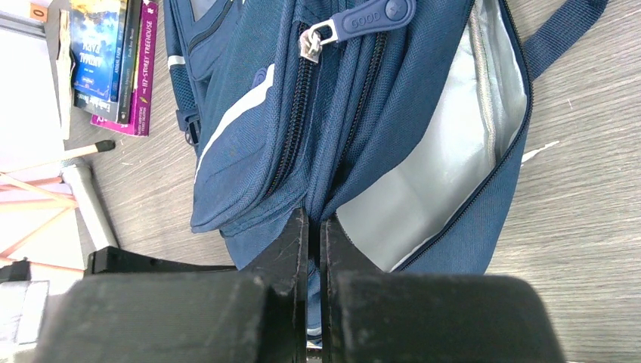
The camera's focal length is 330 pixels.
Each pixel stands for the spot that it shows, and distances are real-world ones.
dist pixel (574, 72) to pixel (184, 93)? A rough figure will do.
~0.37 meters
what is distance between pixel (564, 284) and pixel (395, 191)
A rough figure will do.
~0.13 meters
Pixel (572, 23) is how far from pixel (475, 149)? A rough figure will do.
~0.10 meters
